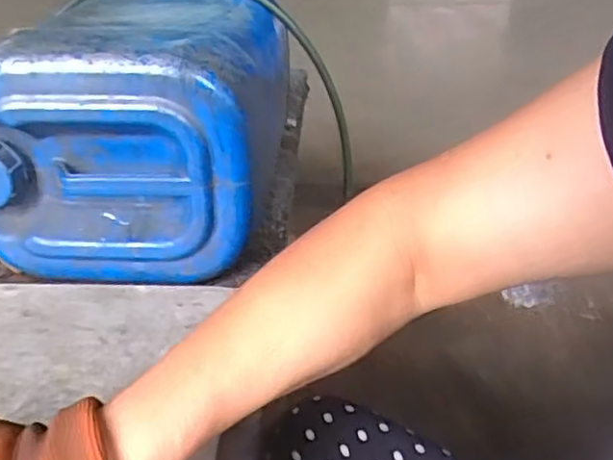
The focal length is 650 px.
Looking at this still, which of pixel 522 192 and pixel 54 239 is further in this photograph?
pixel 54 239

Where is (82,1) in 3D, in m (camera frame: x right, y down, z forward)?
(-0.277, -0.282, 0.769)

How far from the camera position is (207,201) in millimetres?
586

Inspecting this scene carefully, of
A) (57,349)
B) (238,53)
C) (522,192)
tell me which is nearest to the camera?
(522,192)

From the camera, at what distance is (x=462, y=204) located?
12.86 inches

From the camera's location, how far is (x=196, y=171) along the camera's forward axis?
22.26 inches

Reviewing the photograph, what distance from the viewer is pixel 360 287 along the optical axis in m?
0.349

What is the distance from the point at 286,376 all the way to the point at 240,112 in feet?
0.948

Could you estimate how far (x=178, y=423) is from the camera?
0.321 metres

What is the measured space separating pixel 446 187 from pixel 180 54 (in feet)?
0.988

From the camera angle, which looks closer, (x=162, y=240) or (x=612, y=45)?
(x=612, y=45)

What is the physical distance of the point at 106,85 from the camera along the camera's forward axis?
0.540m

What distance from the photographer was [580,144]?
0.906 feet

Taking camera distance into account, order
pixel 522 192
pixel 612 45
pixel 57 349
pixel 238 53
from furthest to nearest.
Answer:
pixel 238 53 → pixel 57 349 → pixel 522 192 → pixel 612 45

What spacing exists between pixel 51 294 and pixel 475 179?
0.438 meters

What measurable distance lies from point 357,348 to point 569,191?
13.7 centimetres

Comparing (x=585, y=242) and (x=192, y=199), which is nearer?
(x=585, y=242)

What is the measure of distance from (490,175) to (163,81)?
0.320 meters

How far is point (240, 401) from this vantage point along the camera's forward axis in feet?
1.091

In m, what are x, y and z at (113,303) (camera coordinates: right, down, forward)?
(-0.178, 0.068, 0.594)

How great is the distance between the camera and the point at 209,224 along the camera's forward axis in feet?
1.975

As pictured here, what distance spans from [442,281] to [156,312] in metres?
0.308

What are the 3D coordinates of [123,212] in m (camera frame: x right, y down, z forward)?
(-0.179, -0.017, 0.625)
